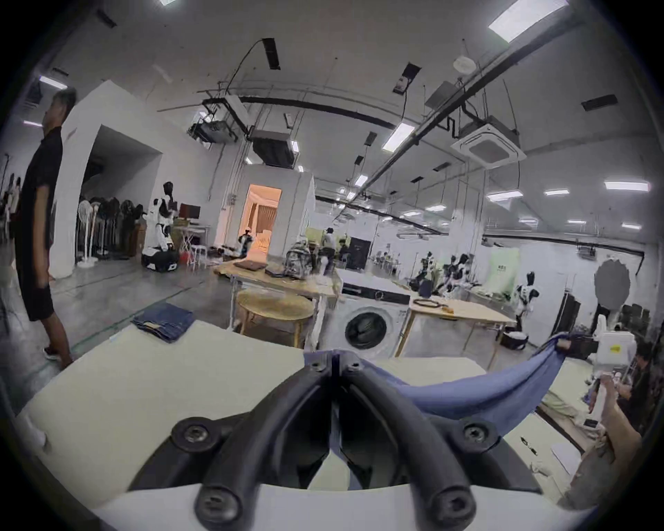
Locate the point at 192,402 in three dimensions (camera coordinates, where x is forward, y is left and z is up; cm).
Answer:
(40.0, 42.2, -41.4)

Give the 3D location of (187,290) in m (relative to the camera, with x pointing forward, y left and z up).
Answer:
(2.255, 2.004, -0.334)

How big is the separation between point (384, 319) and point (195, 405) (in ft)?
4.590

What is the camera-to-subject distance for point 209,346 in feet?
2.332

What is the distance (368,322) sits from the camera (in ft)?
4.992

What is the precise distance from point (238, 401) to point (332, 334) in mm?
1026

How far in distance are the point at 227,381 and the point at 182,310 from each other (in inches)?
19.85

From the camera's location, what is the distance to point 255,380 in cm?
65.2

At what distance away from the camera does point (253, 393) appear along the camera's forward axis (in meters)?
0.576

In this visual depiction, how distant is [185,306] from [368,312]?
201.4 cm

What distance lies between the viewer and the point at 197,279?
274.1 centimetres

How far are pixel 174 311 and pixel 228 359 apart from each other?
393mm

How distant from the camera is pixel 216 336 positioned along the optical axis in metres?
0.810

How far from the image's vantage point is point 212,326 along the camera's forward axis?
0.874 metres

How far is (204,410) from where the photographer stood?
1.309ft

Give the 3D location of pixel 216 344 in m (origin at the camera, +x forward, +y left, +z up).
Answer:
(0.753, 0.526, -0.355)

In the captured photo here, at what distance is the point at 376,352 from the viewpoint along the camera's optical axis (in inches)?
60.61
